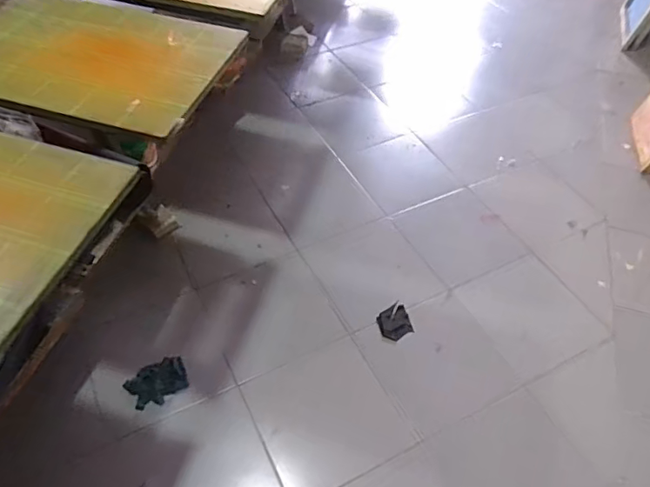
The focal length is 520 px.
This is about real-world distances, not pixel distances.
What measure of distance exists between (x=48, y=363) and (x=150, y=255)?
50.9 cm

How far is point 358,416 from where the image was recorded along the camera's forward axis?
4.976 feet

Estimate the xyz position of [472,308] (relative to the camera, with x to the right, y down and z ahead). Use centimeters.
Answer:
(52.1, 23.1, 186.3)

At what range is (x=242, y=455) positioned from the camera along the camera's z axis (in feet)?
4.734

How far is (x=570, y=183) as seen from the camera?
2258 millimetres

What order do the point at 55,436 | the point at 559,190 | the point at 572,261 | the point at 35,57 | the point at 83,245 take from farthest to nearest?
1. the point at 559,190
2. the point at 572,261
3. the point at 55,436
4. the point at 35,57
5. the point at 83,245

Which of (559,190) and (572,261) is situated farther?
(559,190)

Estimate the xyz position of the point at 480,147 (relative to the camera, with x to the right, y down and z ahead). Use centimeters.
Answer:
(76.6, -47.4, 258.7)

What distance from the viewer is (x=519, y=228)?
2.134 metres

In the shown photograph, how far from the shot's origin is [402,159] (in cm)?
231.4

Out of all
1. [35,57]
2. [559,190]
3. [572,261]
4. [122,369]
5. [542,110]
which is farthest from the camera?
[542,110]

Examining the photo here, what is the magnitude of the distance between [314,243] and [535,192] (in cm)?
97.0

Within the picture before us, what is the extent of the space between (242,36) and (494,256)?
52.32 inches

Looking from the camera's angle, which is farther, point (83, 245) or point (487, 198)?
point (487, 198)

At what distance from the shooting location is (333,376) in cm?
159.5

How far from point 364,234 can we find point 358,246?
0.058 meters

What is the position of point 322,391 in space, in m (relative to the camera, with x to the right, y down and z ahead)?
(-0.009, 0.447, 1.561)

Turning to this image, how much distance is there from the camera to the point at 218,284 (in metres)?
1.832

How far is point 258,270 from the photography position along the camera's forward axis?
1.884m

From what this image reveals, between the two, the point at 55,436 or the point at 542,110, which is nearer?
the point at 55,436

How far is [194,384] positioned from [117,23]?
101.0 cm

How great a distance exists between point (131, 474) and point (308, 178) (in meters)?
1.315

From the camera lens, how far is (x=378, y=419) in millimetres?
1507
